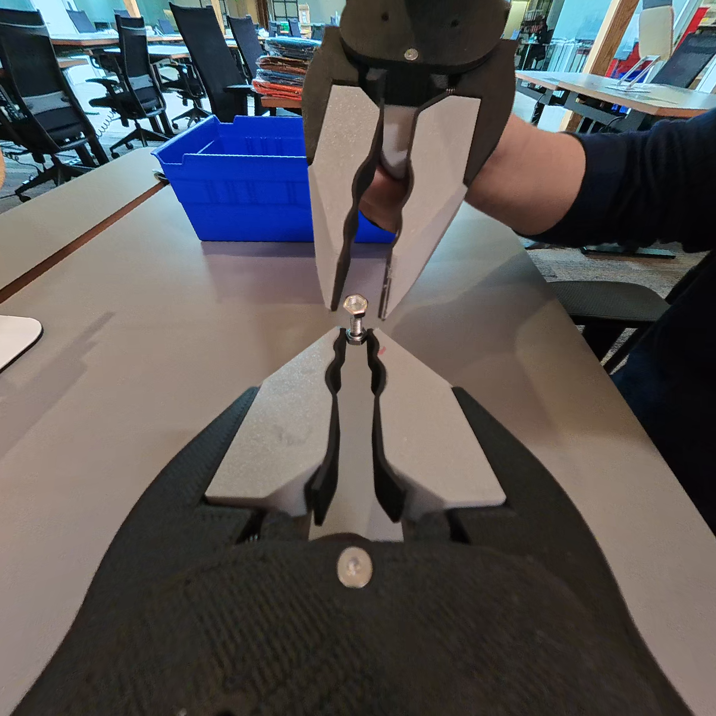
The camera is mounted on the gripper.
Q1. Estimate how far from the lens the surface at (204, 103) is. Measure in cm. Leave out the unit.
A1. 405.0

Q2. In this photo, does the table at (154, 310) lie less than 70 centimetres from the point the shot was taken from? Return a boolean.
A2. true

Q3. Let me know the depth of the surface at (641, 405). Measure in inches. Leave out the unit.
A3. 12.0

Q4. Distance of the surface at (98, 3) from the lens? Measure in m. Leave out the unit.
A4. 4.778

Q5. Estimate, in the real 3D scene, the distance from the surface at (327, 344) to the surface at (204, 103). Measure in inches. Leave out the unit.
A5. 220.9

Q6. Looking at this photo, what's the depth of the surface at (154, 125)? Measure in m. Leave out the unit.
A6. 3.334

